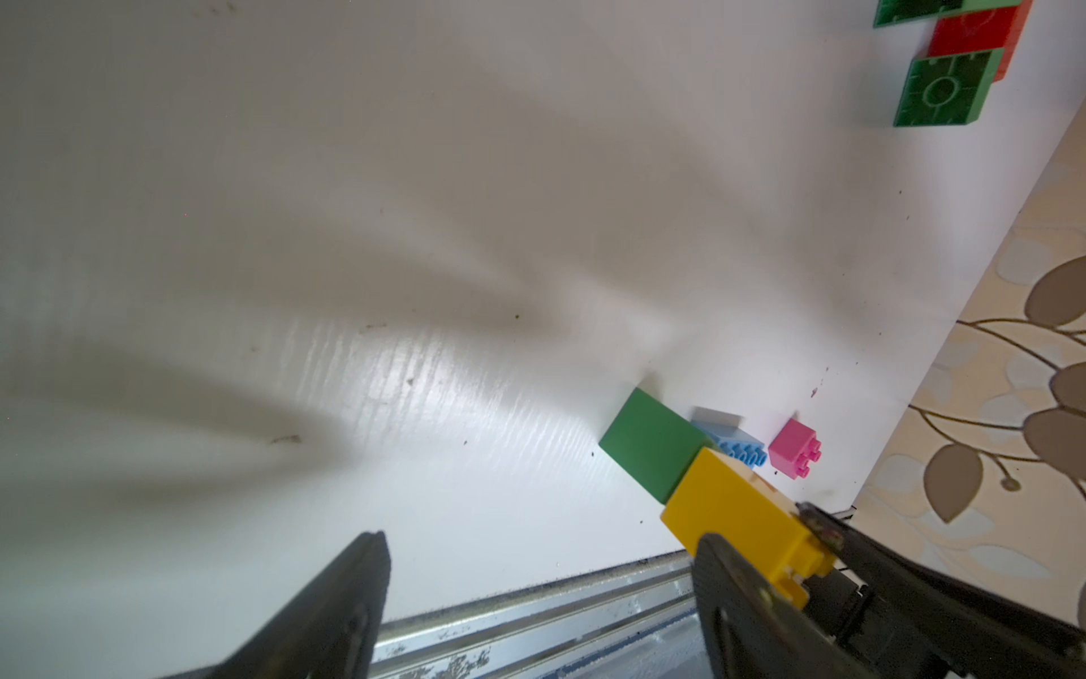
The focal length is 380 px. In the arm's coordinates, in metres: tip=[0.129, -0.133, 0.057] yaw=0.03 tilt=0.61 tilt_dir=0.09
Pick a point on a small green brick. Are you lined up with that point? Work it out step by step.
Small green brick: pixel (654, 444)
Going straight down, the gripper lands at: (462, 444)
Offset right in the image ≈ 0.075 m
Offset up in the image ≈ -0.021 m
Image right, in the arm's axes = (cos(yaw), sin(yaw)) = (cos(0.03), sin(0.03)) = (1.000, 0.030)
Image up, in the arm's axes = (-sin(yaw), cos(yaw)) = (-0.030, 1.000)
Move = offset right × image right + offset up × image up = 0.075 × (1.000, 0.030) + (-0.021) × (-0.030, 1.000) = (0.076, -0.019) m
New position = tip + move = (0.129, -0.133) + (0.076, -0.019) = (0.205, -0.152) m
Length of the move = √(0.076² + (-0.019)²) = 0.078 m
Lined up (within 0.02 m)? 0.078 ≥ 0.02, so no
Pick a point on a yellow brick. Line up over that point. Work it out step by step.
Yellow brick: pixel (722, 501)
Going straight down, the gripper lands at: (462, 444)
Offset right in the image ≈ 0.074 m
Offset up in the image ≈ -0.023 m
Image right, in the arm's axes = (cos(yaw), sin(yaw)) = (cos(0.03), sin(0.03)) = (1.000, 0.030)
Image up, in the arm's axes = (-sin(yaw), cos(yaw)) = (-0.030, 1.000)
Move = offset right × image right + offset up × image up = 0.074 × (1.000, 0.030) + (-0.023) × (-0.030, 1.000) = (0.075, -0.021) m
New position = tip + move = (0.129, -0.133) + (0.075, -0.021) = (0.204, -0.154) m
Length of the move = √(0.075² + (-0.021)²) = 0.078 m
Already lined up (within 0.02 m)? 0.078 ≥ 0.02, so no
